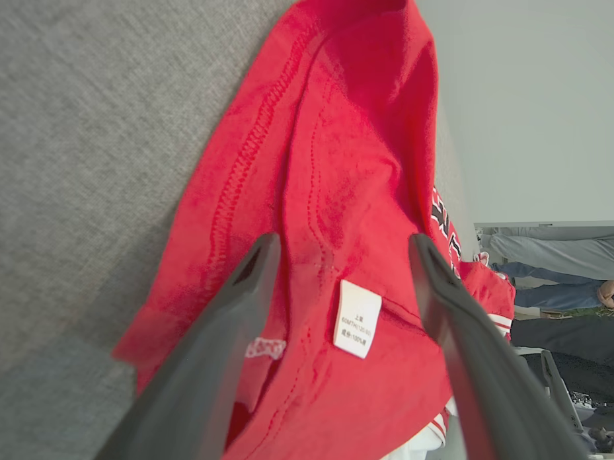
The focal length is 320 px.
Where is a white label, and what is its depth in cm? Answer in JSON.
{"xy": [360, 301], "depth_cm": 14.8}
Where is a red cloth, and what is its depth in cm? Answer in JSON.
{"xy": [316, 171], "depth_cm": 13.1}
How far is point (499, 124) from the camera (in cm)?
70.5
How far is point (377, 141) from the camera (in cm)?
17.2
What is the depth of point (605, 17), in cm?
50.0
